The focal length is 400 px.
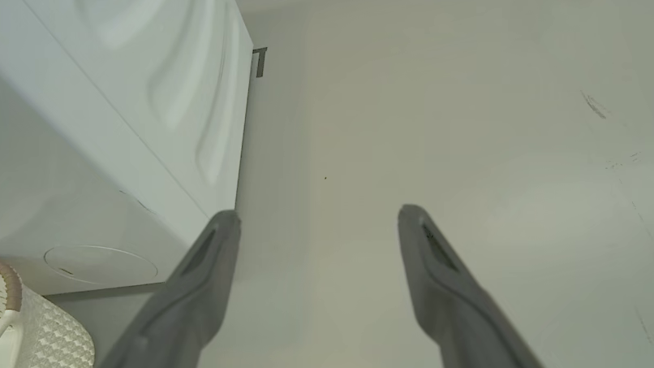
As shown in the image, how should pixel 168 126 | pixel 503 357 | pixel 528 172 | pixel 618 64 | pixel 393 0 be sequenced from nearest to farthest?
pixel 503 357
pixel 168 126
pixel 528 172
pixel 618 64
pixel 393 0

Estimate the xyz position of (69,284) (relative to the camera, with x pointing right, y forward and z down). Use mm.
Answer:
(-292, 443, 114)

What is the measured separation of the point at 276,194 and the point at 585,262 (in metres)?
0.35

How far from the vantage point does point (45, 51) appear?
238 mm

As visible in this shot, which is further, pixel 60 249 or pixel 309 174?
pixel 309 174

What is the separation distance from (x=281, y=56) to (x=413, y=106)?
26.2 cm

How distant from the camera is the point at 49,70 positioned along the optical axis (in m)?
0.24

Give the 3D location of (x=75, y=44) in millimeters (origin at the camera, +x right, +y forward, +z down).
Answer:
(-174, 264, -97)

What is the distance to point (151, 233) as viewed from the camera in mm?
351

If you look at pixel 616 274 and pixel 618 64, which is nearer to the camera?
pixel 616 274

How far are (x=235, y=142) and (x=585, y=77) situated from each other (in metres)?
0.47

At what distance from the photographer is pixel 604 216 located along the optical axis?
40.6 centimetres

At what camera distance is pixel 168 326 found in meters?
0.07

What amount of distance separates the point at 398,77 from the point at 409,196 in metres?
0.21

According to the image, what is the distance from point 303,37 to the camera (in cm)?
68.7

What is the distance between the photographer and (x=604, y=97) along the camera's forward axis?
19.03 inches

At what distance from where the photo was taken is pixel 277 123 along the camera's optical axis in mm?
588
